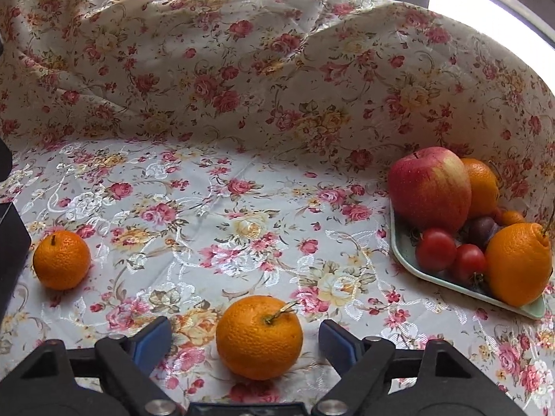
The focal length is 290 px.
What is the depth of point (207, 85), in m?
0.28
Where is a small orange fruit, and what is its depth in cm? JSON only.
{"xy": [259, 347], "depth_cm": 12.5}
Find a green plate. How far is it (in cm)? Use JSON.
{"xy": [402, 248], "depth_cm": 21.4}
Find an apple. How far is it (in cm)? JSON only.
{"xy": [429, 182], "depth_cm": 18.6}
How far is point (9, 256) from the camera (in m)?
0.15
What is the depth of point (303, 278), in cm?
19.2
